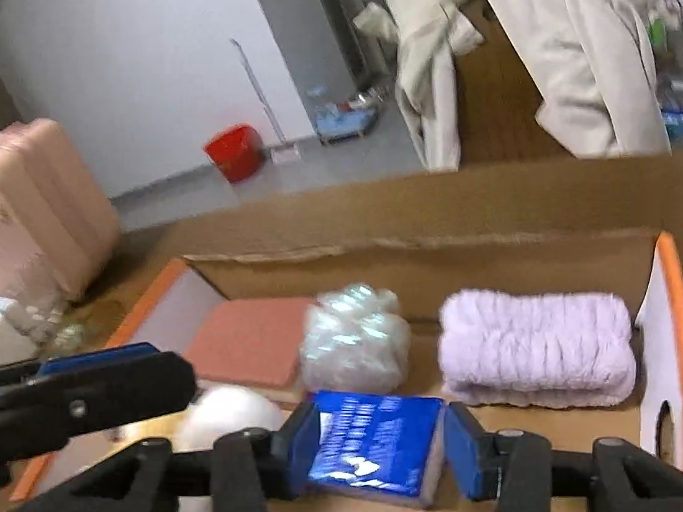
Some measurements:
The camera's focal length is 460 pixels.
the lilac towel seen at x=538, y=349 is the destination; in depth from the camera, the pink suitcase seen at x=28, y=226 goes closer
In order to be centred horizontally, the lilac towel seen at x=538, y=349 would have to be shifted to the left.
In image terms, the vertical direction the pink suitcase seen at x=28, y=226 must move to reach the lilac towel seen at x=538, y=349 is down.
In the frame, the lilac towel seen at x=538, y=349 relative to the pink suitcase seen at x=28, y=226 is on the right.
